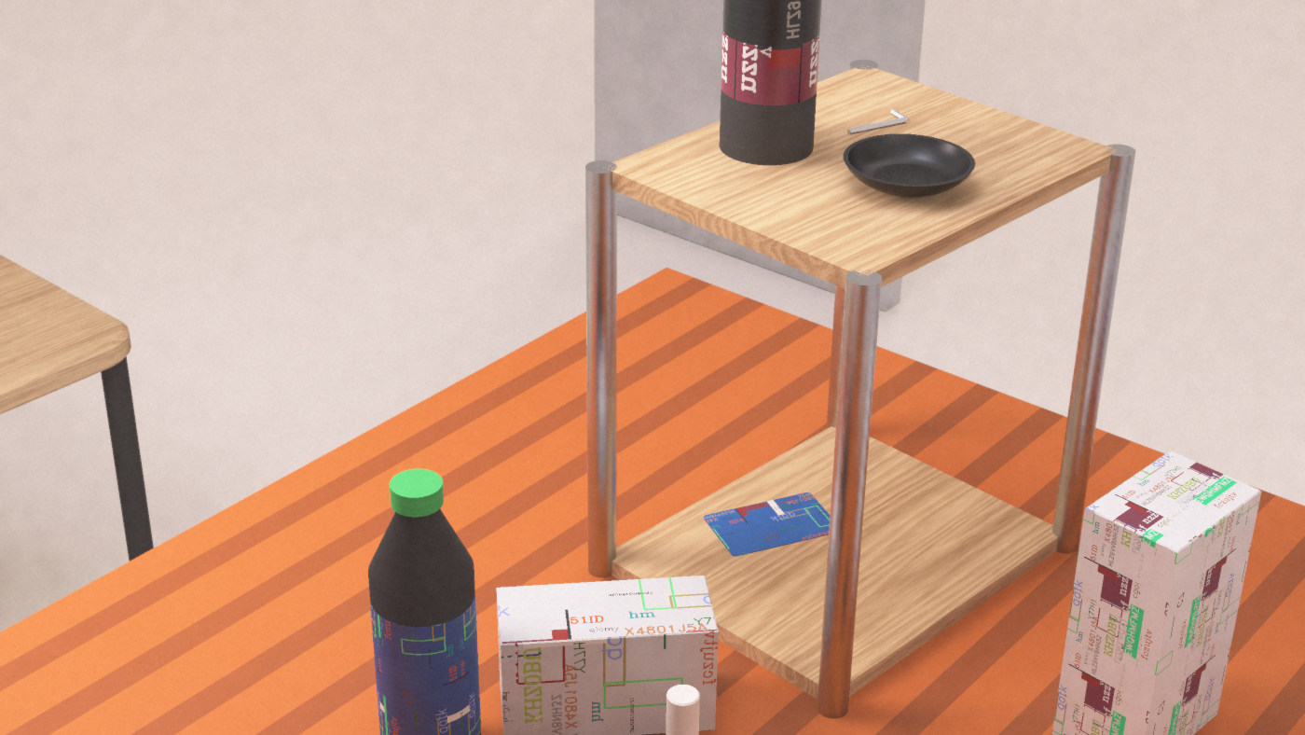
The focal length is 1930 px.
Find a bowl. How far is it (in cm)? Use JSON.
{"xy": [908, 164], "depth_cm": 119.9}
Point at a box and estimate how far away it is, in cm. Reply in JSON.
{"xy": [1155, 602], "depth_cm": 110.8}
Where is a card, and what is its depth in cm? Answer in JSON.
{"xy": [770, 523], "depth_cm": 138.1}
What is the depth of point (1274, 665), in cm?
126.8
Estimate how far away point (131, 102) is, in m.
3.770
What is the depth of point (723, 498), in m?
1.410
